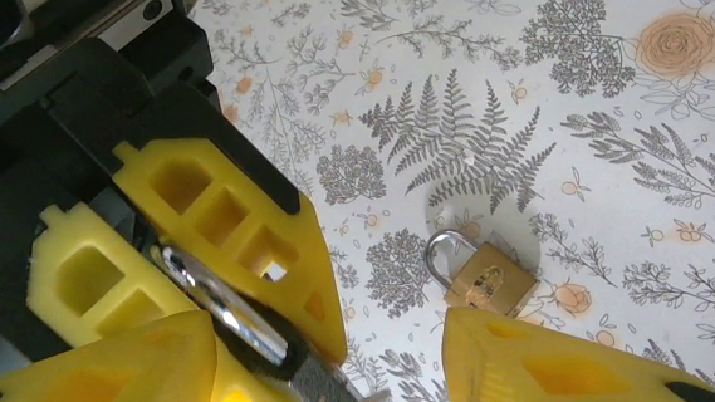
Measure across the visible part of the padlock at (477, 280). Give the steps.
True size ≈ 7.3 cm
Edges: (427, 242), (519, 311)
Size in the image = √((519 − 427)² + (311 − 242)²) = 115 px
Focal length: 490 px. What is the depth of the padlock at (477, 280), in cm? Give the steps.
Distance from the camera = focal length × true size / size in the image = 490 × 7.3 / 115 = 31.1 cm
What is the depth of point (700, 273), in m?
0.25
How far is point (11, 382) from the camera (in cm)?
6.6
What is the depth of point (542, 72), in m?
0.33
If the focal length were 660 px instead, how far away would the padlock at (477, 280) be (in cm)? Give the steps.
Distance from the camera = focal length × true size / size in the image = 660 × 7.3 / 115 = 41.9 cm
